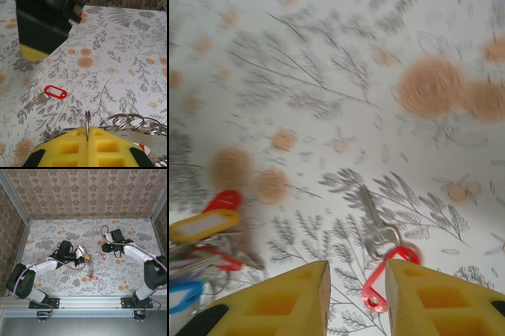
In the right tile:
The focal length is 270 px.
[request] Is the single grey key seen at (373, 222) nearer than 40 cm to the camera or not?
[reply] yes
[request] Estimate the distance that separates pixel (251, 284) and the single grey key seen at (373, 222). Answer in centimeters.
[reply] 10.6 cm
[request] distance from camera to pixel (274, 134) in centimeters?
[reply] 22.7 cm
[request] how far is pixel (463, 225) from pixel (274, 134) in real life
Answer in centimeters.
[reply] 15.8 cm
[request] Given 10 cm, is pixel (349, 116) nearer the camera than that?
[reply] no
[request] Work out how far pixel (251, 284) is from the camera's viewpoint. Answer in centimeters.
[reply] 21.2 cm
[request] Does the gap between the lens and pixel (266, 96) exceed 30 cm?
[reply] no
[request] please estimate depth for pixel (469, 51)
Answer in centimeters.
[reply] 19.0 cm
